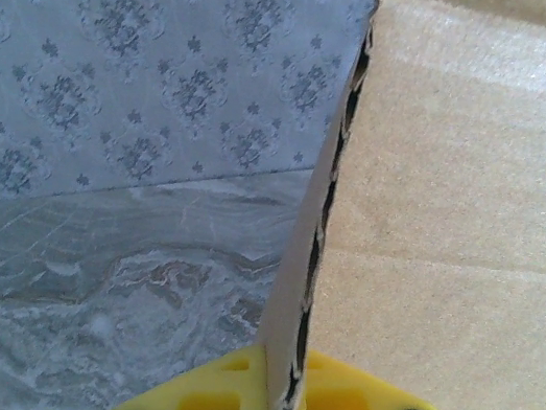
In the actual world, pixel <20, 272> is how far from pixel <205, 126>, in cm? Tell me briefly. Roughly 21.1 cm.
Pixel <209, 344> closer than pixel <195, 100>? True or false? True.
How far is pixel <151, 397> away from pixel <210, 44>, in cm? Tell me briefly. Close to 34.5 cm.
